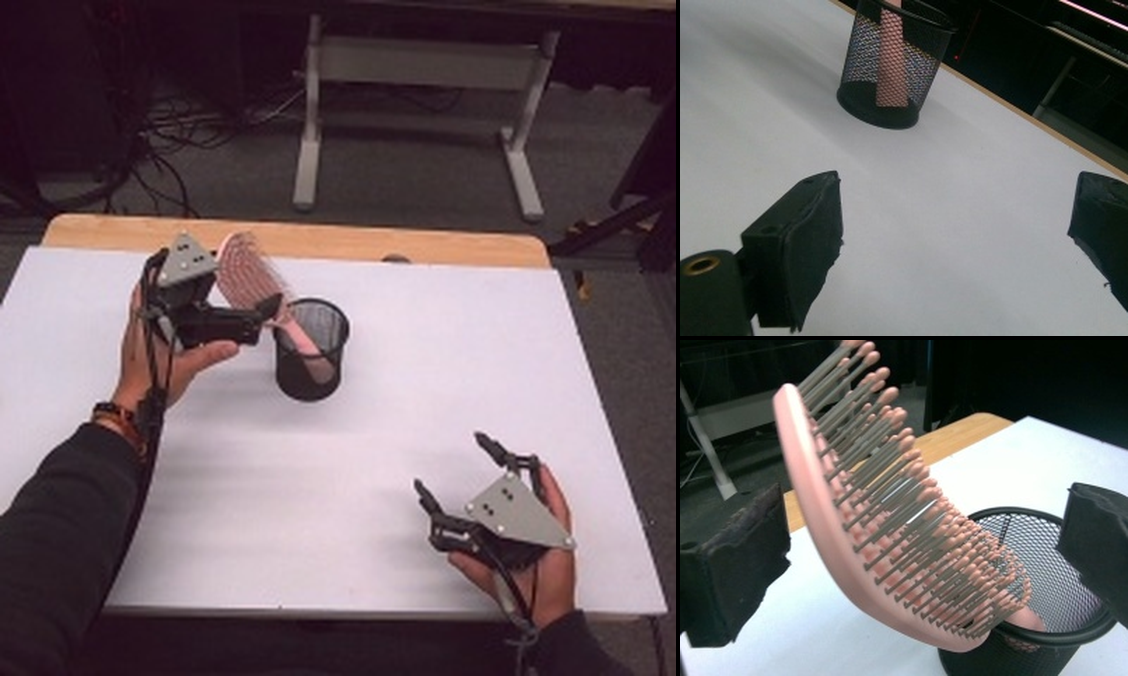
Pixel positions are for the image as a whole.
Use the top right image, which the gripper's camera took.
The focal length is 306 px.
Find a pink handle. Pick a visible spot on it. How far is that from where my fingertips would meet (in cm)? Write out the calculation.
Where the fingertips would meet: at (953, 185), depth ≈ 11.2 cm
Pink handle: at (892, 59), depth ≈ 24.4 cm
Forward = object depth - fingertip depth = 24.4 - 11.2 = 13.2 cm
Right of the fingertips ≈ -3.9 cm
Down from the fingertips ≈ -9.3 cm
Straight-line distance = √(forward² + right² + down²) = √(13.2² + (-3.9)² + (-9.3)²) = 16.6 cm
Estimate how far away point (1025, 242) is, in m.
0.223
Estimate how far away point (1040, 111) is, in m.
1.650
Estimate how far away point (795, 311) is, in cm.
6.2
